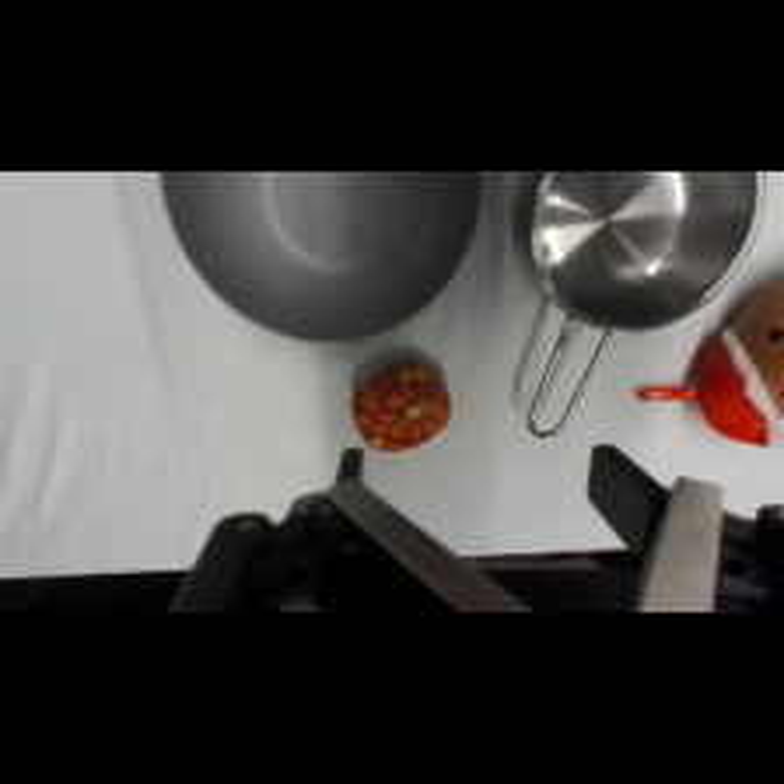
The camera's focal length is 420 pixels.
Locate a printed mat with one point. Printed mat not found.
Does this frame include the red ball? Yes.
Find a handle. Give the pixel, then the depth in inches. (565, 372), 13 inches
